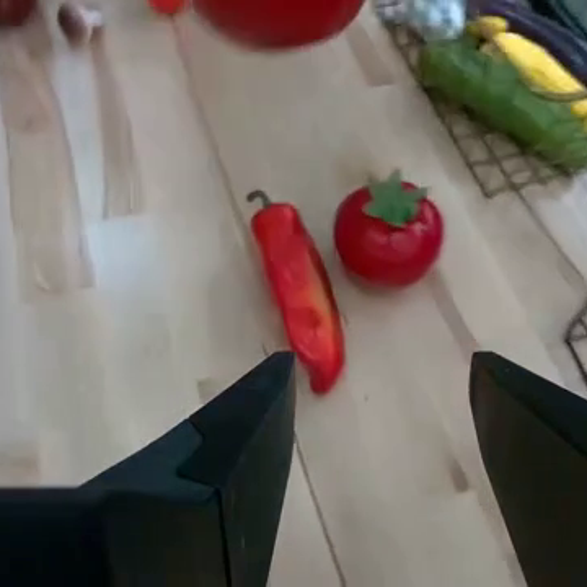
Which word wrongly describes where the tomato seen at (387, 220) is relative to the long red pepper seen at (295, 274), right or left? -> Left
Splitting the photo into two halves along a vertical line through the gripper, is the green cucumber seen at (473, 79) missing from the right or left part? -> Left
Suppose the picture is rotated 360 degrees. Which side of the gripper would the green cucumber then be on, right or left? -> Right
Is it untrue that the tomato seen at (387, 220) is not left of the long red pepper seen at (295, 274)? -> No
With a gradient filter shading the upper part of the frame, which of the long red pepper seen at (295, 274) or the green cucumber receives heavier shading? -> The green cucumber
